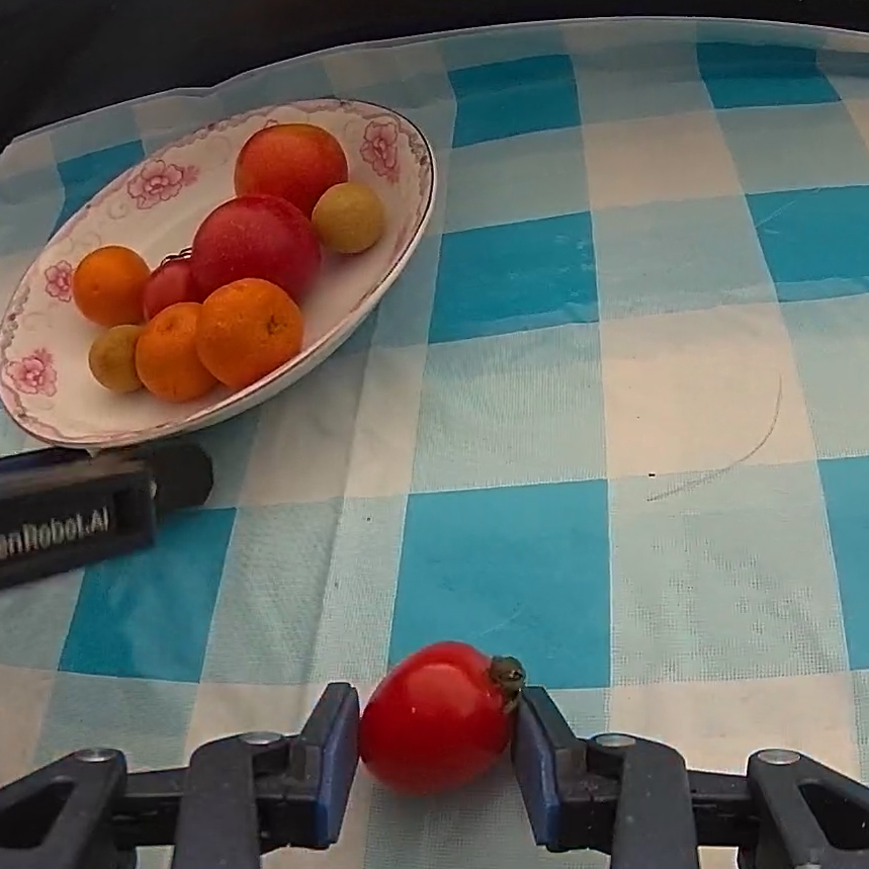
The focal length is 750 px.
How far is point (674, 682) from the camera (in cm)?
16.6
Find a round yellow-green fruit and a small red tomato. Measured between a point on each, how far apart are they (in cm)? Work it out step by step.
Round yellow-green fruit: at (349, 215), depth ≈ 24.7 cm
Small red tomato: at (438, 718), depth ≈ 13.4 cm
Difference in the image plane ≈ 14.7 cm
Depth difference = 24.7 - 13.4 = 11.3 cm
Distance = √(difference in the image plane² + depth difference²) = √(14.7² + 11.3²) = 18.5 cm
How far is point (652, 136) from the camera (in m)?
0.262
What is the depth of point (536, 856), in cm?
15.6
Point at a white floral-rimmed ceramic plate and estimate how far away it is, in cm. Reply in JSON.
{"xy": [152, 211], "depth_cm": 30.7}
